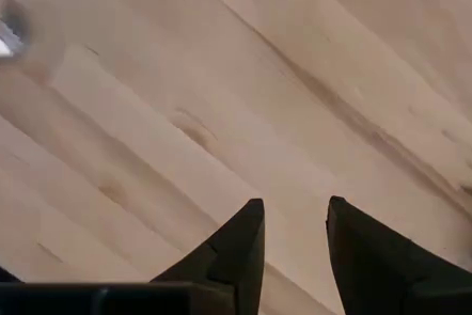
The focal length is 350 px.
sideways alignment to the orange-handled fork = left: 204mm
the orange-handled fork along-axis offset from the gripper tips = 170mm
